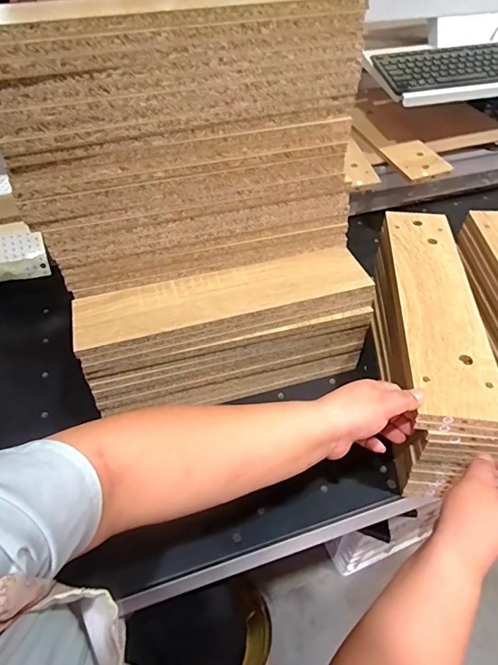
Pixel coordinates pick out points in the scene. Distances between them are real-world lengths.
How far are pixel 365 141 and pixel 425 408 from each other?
2.240ft

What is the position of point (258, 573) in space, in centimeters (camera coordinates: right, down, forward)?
(2.7, 70.2, 122.8)

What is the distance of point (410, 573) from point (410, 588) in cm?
1.3

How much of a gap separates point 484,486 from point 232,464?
222 millimetres

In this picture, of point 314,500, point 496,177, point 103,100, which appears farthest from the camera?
point 496,177

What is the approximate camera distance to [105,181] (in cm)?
44.4

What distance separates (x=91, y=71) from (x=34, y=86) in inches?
2.02

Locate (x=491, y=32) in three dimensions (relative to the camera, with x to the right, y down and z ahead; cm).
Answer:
(50.9, -63.0, 88.5)

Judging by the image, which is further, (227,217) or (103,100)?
(227,217)

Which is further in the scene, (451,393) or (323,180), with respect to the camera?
(323,180)

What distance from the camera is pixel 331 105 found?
1.540 feet

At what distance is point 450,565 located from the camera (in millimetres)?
342

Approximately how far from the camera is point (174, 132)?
1.429 ft

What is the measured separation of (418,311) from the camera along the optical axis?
507 millimetres

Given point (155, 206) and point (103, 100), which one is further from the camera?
point (155, 206)

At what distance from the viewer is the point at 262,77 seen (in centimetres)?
42.7

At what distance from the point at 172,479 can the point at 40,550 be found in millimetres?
100

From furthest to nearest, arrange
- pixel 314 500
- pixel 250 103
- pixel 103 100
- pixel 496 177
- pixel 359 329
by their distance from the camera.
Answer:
pixel 496 177 > pixel 359 329 > pixel 314 500 > pixel 250 103 > pixel 103 100

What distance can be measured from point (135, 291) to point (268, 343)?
184mm

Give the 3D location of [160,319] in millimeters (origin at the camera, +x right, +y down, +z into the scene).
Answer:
(-105, -15, 499)

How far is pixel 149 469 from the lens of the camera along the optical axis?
321 millimetres

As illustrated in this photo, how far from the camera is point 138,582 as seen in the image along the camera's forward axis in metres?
0.453

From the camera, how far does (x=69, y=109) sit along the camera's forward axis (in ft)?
1.275
